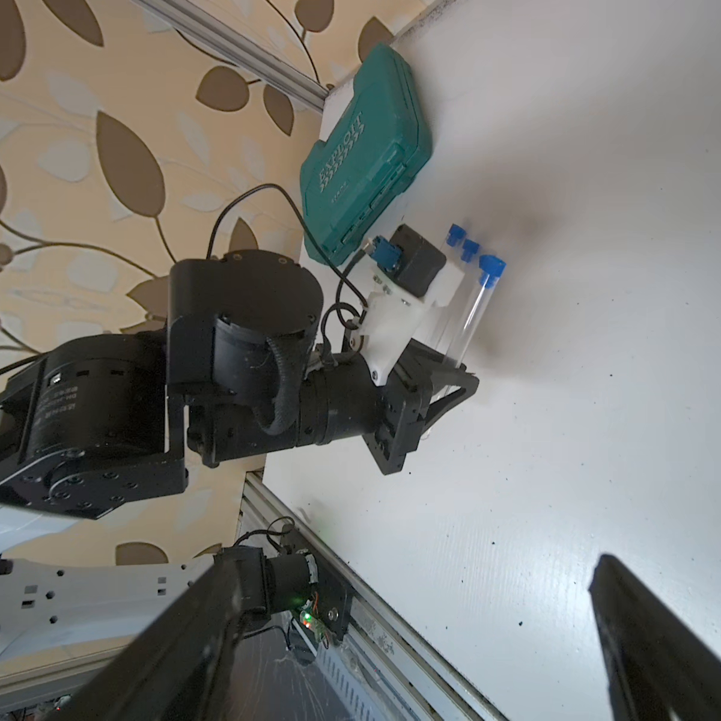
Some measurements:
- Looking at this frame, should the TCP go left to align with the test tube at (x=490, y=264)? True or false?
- false
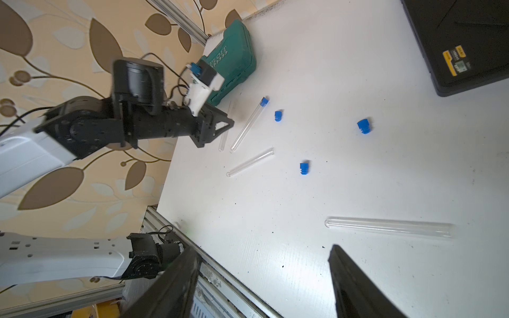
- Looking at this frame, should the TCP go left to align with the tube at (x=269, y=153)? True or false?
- false
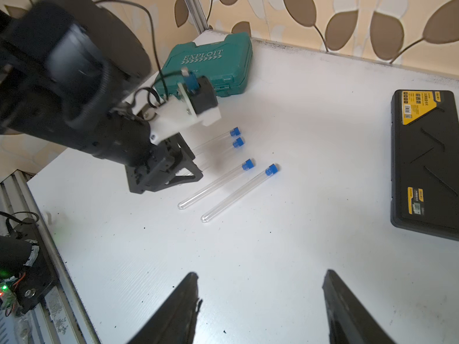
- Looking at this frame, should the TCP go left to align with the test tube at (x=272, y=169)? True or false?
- false
